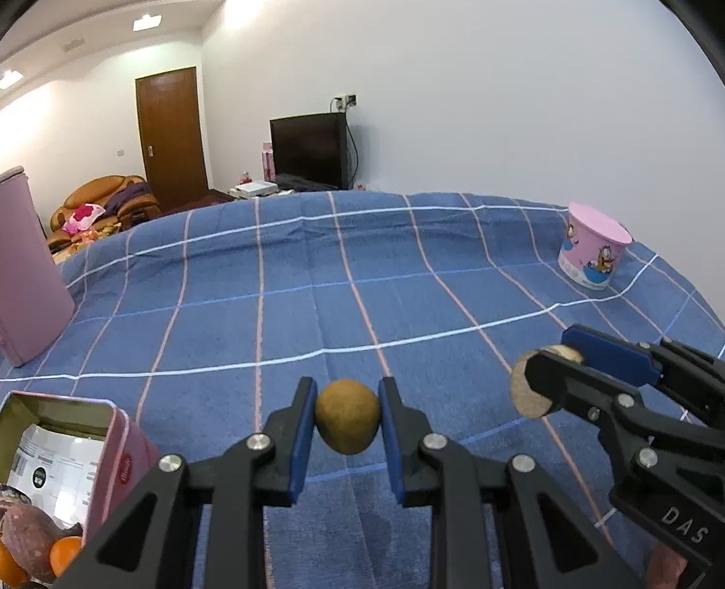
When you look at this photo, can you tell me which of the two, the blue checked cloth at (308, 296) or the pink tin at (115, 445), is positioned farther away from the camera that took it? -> The blue checked cloth.
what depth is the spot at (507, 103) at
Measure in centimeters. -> 83.0 centimeters.
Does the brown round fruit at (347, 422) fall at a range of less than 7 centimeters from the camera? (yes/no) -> No.
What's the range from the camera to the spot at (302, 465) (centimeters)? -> 7.6 centimeters.
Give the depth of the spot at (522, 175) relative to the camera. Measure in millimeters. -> 925 millimeters.
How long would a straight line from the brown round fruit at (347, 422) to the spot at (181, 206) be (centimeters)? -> 441.5 centimeters.
